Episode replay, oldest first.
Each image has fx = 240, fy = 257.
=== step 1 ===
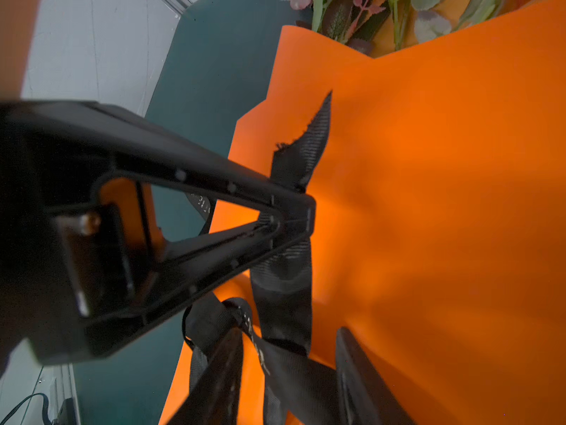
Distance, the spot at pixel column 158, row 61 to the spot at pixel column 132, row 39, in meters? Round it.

0.06

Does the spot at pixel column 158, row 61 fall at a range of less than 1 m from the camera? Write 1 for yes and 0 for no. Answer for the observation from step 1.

1

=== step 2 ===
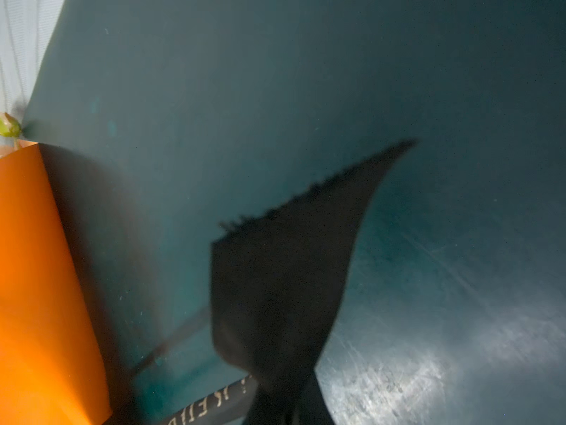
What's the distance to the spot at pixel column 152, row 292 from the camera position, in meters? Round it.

0.23

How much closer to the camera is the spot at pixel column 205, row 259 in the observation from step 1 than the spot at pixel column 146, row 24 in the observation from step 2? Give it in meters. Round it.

0.13

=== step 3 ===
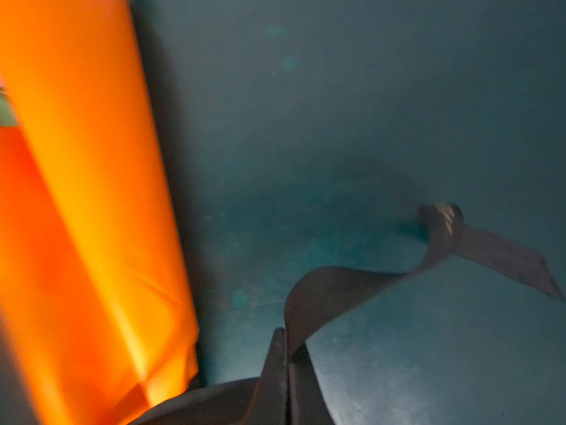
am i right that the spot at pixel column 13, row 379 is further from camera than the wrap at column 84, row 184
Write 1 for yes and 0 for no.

1

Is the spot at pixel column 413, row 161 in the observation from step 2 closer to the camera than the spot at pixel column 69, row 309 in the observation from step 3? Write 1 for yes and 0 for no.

1

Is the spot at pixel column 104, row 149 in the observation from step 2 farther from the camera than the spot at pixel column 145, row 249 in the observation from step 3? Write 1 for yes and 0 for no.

1

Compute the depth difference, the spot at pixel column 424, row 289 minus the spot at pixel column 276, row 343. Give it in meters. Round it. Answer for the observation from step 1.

-0.02

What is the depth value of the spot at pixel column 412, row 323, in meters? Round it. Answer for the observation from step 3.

0.19

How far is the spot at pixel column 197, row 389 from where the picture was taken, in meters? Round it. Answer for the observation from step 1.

0.06

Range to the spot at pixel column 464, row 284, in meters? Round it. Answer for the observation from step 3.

0.19

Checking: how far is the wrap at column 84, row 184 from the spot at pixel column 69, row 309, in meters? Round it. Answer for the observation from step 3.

0.09

